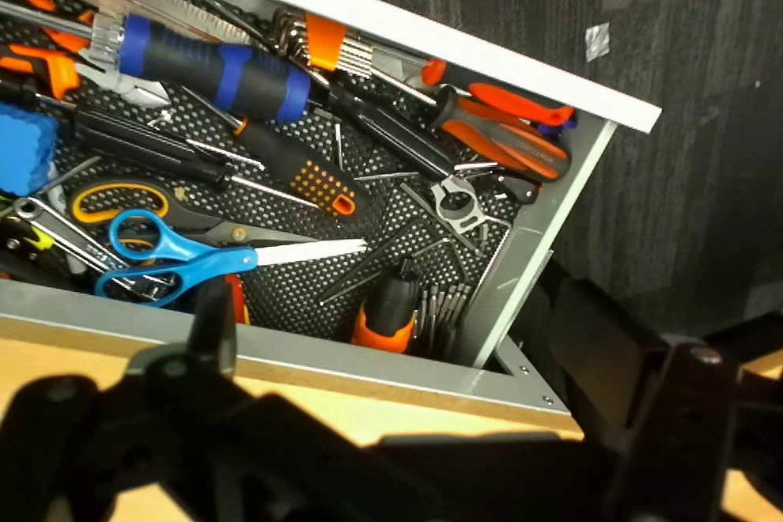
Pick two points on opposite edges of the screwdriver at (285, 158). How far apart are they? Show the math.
True span ≈ 15.5 cm
Endpoints: (198, 101), (364, 209)
Span in the image = √((364 - 198)² + (209 - 101)²) = 198 px
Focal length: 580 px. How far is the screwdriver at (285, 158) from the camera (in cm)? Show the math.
Distance = focal length · true span / span in the image = 580 · 15.5 / 198 = 45.4 cm
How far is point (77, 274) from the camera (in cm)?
46.0
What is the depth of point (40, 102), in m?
0.408
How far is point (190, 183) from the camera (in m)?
0.452
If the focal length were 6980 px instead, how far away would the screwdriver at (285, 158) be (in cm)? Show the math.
Distance = focal length · true span / span in the image = 6980 · 15.5 / 198 = 546.4 cm
